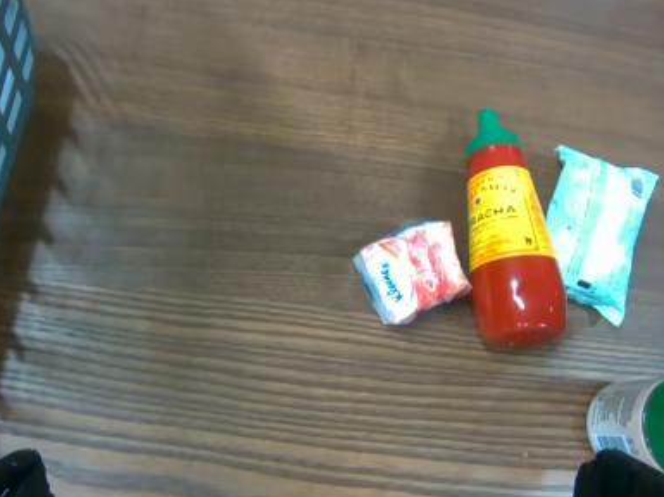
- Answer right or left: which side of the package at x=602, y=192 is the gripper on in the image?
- Left.
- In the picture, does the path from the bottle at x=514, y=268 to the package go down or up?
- Up.
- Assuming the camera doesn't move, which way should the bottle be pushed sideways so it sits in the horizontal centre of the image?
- Left.
